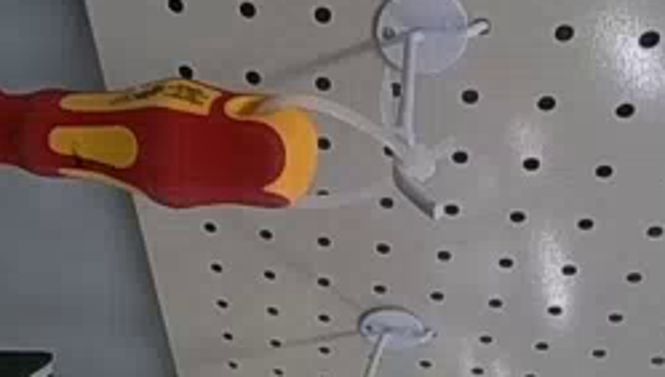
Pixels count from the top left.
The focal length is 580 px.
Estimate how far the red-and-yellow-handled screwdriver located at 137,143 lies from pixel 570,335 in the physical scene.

distance from pixel 570,335 to the red-and-yellow-handled screwdriver located at 137,143 is roughly 24.8 cm

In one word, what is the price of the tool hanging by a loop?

Unknown; the photo doesn't show its price.

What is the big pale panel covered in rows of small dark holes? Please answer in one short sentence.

It is a pegboard.

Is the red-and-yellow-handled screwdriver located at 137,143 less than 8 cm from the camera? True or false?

False.

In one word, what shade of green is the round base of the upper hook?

White; the base isn't green.

